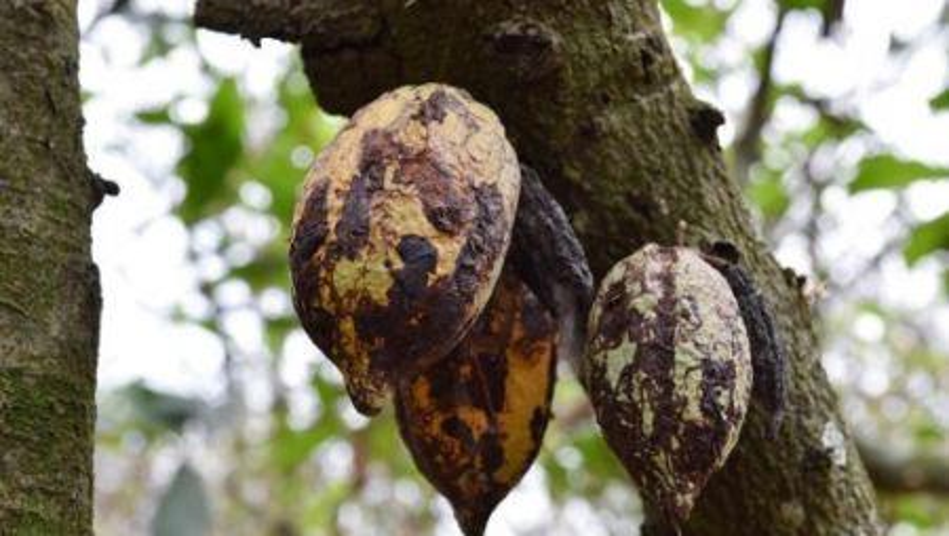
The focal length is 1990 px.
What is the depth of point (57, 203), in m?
1.15
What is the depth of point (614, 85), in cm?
116.0
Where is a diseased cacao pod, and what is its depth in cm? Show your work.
Pixel: (401, 233)
Opposite edges: (351, 397), (452, 89)
Size in the image = √((452 − 351)² + (397 − 89)²) = 324 px
Actual size ≈ 15.5 cm
Distance = focal length × actual size ÷ size in the image = 1990 × 15.5 ÷ 324 = 95.2 cm
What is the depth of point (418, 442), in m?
1.11
